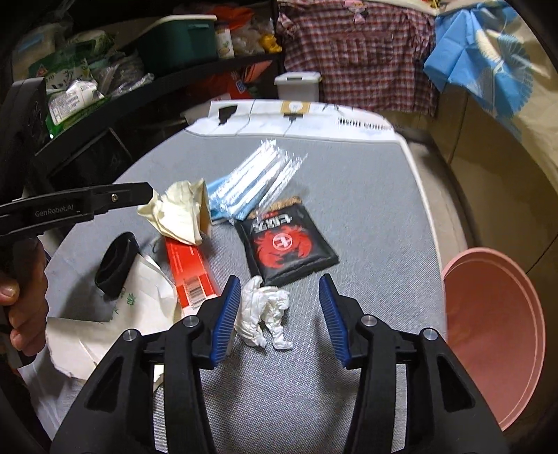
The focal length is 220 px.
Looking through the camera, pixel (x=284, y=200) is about twenty-three centimetres away.
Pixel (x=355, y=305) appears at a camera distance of nine centimetres.
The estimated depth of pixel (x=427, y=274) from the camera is fourteen centimetres.
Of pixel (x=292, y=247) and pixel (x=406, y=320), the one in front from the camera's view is pixel (x=406, y=320).
